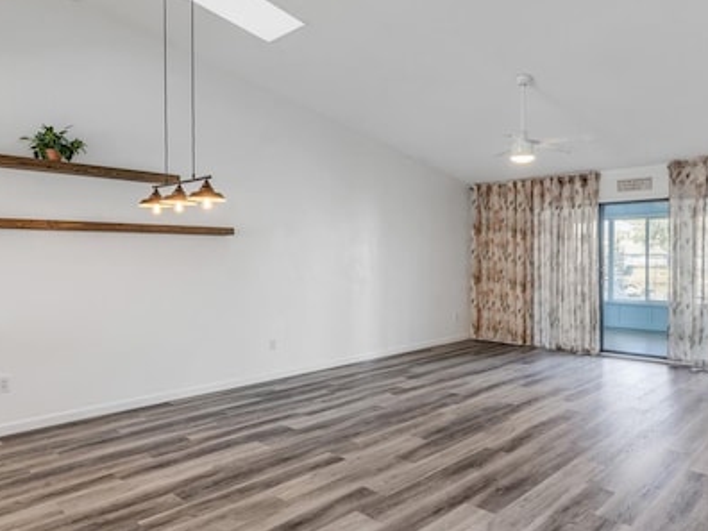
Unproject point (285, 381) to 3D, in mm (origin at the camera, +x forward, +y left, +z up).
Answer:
(6167, 804, -1392)

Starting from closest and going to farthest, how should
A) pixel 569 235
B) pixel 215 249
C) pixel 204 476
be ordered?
1. pixel 204 476
2. pixel 215 249
3. pixel 569 235

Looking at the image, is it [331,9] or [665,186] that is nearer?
[331,9]

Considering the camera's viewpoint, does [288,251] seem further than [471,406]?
Yes

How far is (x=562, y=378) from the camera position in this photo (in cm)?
595

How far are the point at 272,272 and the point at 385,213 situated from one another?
7.10 ft

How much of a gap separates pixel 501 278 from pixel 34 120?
6814 mm

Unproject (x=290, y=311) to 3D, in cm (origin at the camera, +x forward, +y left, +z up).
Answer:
(647, 78, -58)

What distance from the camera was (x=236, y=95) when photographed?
19.6 ft

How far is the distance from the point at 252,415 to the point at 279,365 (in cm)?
149

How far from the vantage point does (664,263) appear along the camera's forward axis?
28.5 ft

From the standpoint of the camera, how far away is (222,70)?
232 inches

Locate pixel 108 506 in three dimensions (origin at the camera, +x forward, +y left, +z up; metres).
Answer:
(3.21, 1.48, -1.47)

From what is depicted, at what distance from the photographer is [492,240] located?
8706 mm

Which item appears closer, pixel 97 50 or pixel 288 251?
pixel 97 50

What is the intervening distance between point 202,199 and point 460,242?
20.1ft

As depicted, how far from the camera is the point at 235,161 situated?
5.95 metres

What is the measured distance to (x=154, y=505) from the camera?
321 centimetres

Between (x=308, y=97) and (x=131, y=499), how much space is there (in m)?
4.75

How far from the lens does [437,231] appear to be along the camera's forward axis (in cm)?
846

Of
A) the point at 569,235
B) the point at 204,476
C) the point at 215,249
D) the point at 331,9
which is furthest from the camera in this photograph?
the point at 569,235

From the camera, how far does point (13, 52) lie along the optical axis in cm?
460

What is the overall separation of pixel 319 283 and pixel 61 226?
303 cm
